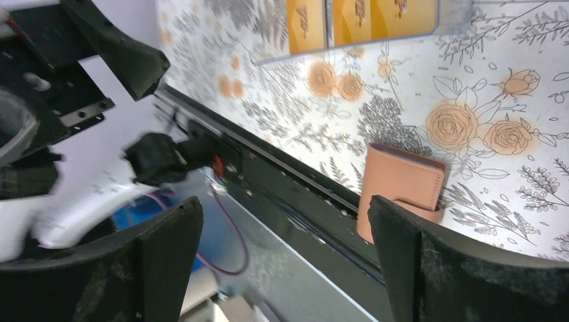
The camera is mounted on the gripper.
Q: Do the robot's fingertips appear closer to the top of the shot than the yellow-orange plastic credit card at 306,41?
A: No.
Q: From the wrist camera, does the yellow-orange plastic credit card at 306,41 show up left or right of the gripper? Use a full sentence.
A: The yellow-orange plastic credit card at 306,41 lies to the gripper's right.
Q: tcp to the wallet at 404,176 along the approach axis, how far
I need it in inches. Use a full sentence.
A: The wallet at 404,176 lies ahead of the gripper tips, along the gripper axis, by 3.3 in.
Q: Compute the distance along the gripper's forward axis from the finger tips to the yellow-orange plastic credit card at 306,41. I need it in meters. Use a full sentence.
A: For the fingertips to be even with the yellow-orange plastic credit card at 306,41, the arm must advance 0.234 m.
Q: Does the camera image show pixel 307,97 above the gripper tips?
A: Yes.
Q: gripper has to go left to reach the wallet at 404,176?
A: no
